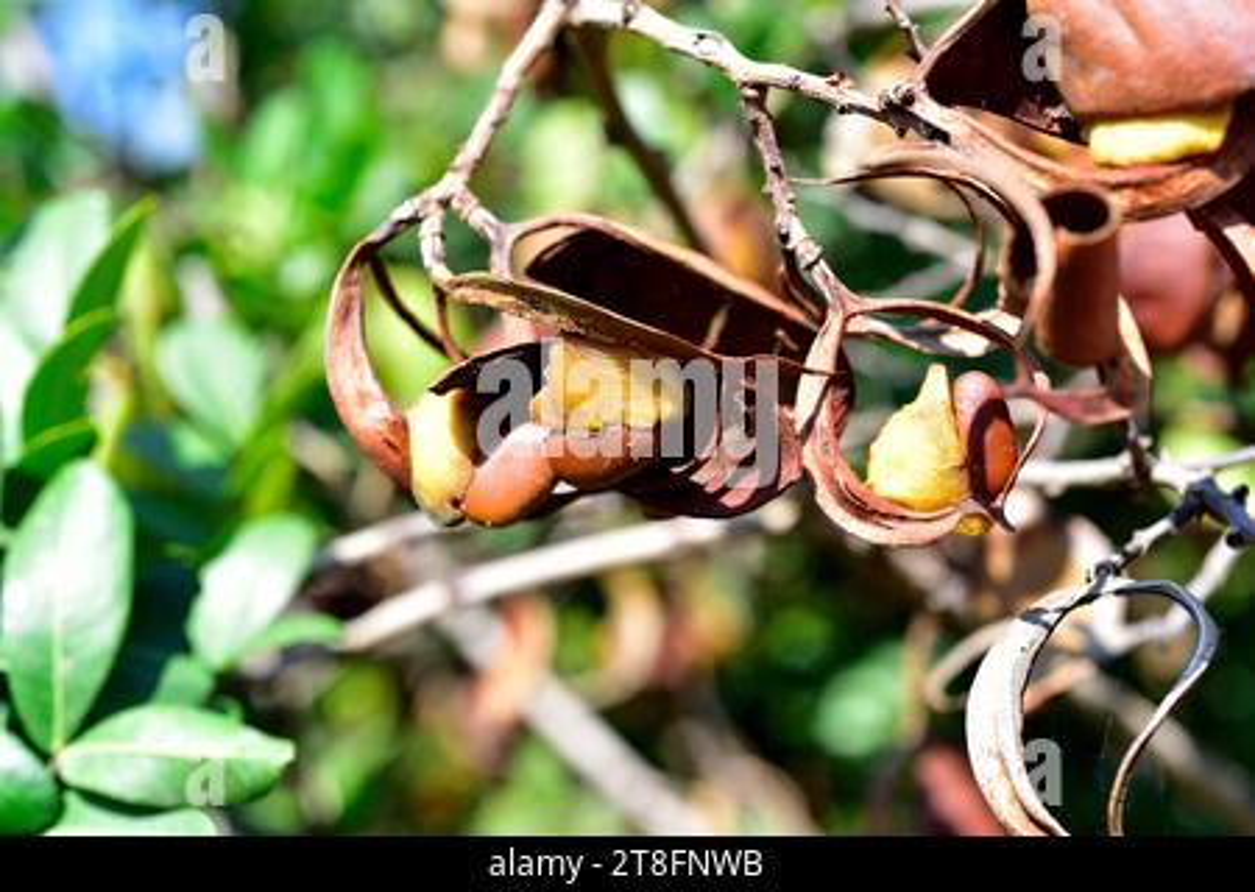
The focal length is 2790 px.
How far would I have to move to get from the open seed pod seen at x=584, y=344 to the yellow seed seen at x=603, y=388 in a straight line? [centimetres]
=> Approximately 0.8 cm
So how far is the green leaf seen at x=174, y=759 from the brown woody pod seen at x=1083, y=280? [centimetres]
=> Approximately 16.2 cm
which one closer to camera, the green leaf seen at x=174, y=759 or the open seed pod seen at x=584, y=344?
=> The open seed pod
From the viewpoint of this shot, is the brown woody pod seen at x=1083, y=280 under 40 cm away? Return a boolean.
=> True
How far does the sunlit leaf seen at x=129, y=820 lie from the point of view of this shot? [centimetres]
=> Approximately 42.1 cm
